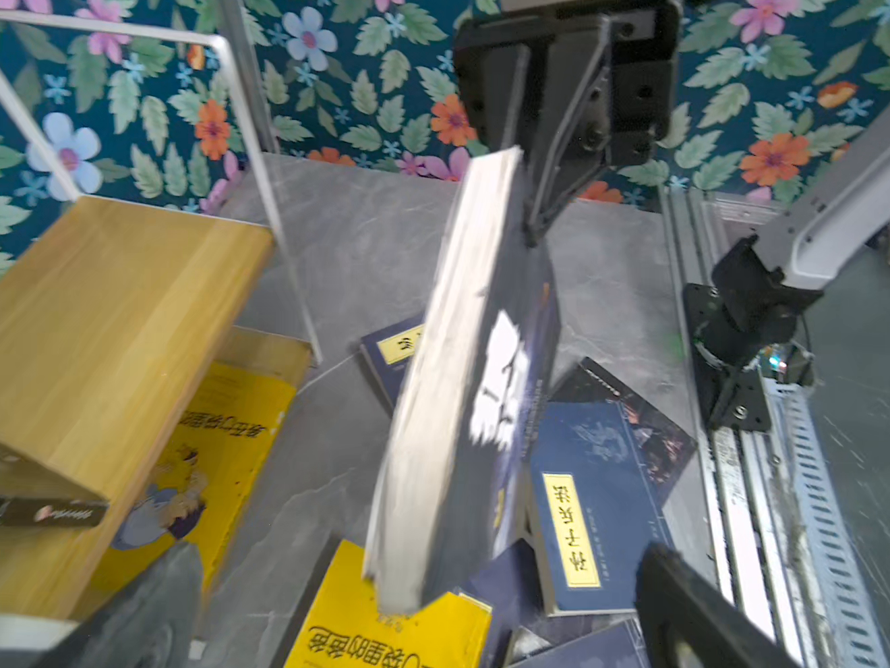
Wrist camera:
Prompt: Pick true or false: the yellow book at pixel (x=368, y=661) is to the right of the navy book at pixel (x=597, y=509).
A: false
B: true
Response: A: false

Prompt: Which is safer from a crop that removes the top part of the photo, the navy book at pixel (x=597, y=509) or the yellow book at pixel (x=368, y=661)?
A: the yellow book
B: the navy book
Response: A: the yellow book

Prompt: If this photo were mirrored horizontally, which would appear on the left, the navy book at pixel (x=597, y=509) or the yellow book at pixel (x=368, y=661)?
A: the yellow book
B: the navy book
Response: B: the navy book

